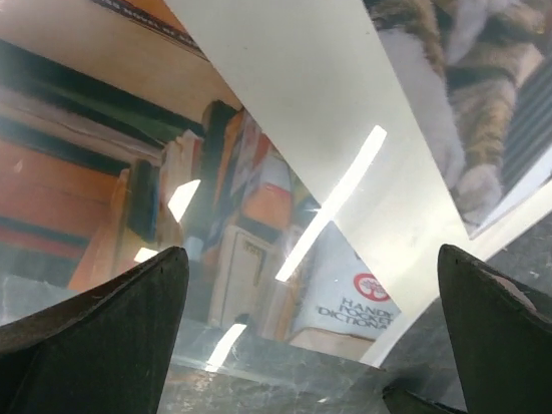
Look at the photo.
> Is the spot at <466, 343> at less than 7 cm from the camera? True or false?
false
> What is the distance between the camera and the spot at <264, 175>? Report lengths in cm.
Roughly 15.8 cm from the viewpoint.
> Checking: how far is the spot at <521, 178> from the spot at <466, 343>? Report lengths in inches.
Roughly 4.7 in.
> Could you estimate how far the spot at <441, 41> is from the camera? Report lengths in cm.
It's about 15.0 cm away.
